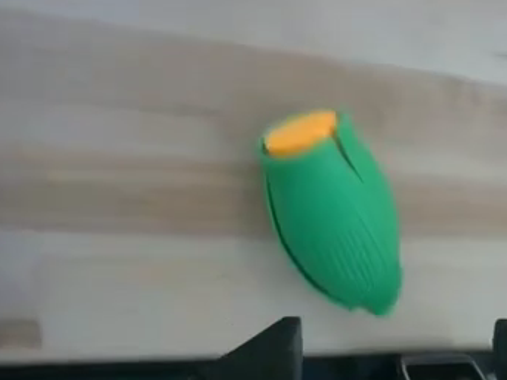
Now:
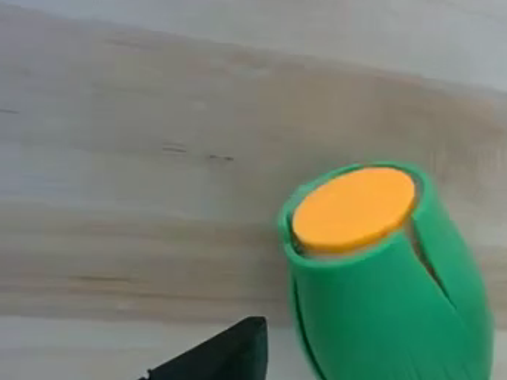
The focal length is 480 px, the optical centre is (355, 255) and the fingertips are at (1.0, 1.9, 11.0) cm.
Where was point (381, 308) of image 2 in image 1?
[320, 188]
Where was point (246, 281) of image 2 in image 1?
[233, 203]
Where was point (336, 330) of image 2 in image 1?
[295, 206]
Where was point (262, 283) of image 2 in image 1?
[244, 204]
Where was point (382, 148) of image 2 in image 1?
[319, 104]
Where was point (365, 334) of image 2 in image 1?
[312, 207]
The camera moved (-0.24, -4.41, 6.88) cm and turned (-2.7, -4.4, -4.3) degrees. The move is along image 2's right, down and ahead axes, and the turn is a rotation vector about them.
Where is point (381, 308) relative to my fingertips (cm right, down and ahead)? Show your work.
Same point in image 1: (320, 188)
Lens distortion: small
With the camera's turn undone = (320, 188) rotated by (2.7, 4.4, 4.3) degrees = (363, 164)
Shift in y = 164 - 308 = -144 px
Pixels from centre = 164 - 255 = -91 px
Depth = (focal length * move down - pixels from centre * move ahead) / shift = (480 * (-4.41) - (-91) * 6.88) / (-144) = (-2116.8 - (-626.08)) / (-144) = -1490.72 / (-144) = 10.4 cm
Right of the camera = (x - centre x) * depth / focal length = (381 - 355) * 10.4 / 480 = 0.6 cm
Down from the camera = (y - centre y) * depth / focal length = (308 - 255) * 10.4 / 480 = 1.1 cm
Offset = (right, down, depth) - fingertips = (0.6, 1.1, 10.4) - (1.0, 1.9, 11.0) = (-0.4, -0.8, -0.6) cm
If I closed now, would that point be between the fingertips? yes
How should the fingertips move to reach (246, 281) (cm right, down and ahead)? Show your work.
Same point in image 1: (233, 203)
Lens distortion: small
With the camera's turn undone = (233, 203) rotated by (2.7, 4.4, 4.3) degrees = (276, 173)
Shift in y = 173 - 281 = -108 px
Pixels from centre = 173 - 255 = -82 px
Depth = (focal length * move down - pixels from centre * move ahead) / shift = (480 * (-4.41) - (-82) * 6.88) / (-108) = (-2116.8 - (-564.16)) / (-108) = -1552.64 / (-108) = 14.4 cm
Right of the camera = (x - centre x) * depth / focal length = (246 - 355) * 14.4 / 480 = -3.3 cm
Down from the camera = (y - centre y) * depth / focal length = (281 - 255) * 14.4 / 480 = 0.8 cm
Offset = (right, down, depth) - fingertips = (-3.3, 0.8, 14.4) - (1.0, 1.9, 11.0) = (-4.3, -1.1, 3.4) cm
If I closed now, would that point be between the fingertips? no
